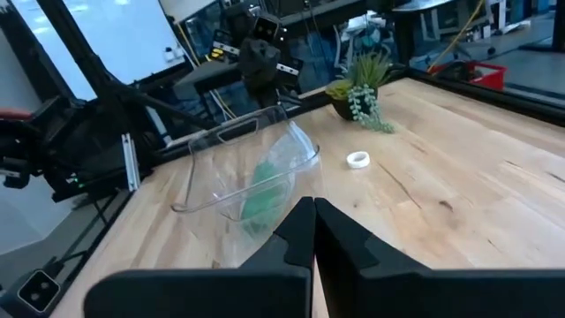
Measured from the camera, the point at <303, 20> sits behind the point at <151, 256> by fifty-seven centimetres.
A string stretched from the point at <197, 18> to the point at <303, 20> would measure two hundred thirty-six centimetres.
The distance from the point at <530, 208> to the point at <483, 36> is four hundred fifteen centimetres.
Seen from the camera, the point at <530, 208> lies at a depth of twenty-eight centimetres.
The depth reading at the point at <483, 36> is three hundred forty-six centimetres.
